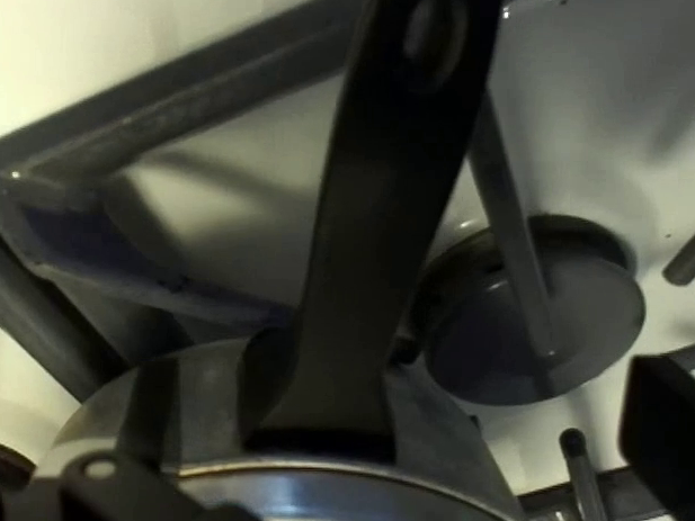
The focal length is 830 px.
<question>Please tell me the depth of point (589, 511) as seen from the camera.
[a] 155 millimeters
[b] 287 millimeters
[c] 45 millimeters
[d] 83 millimeters</question>
<answer>[b] 287 millimeters</answer>
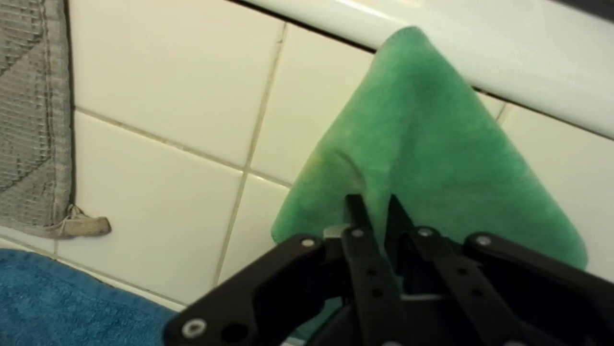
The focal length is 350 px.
<question>Please tell me the depth of point (290, 246) as seen from the camera.
[a] 118 millimeters
[b] 172 millimeters</question>
<answer>[a] 118 millimeters</answer>
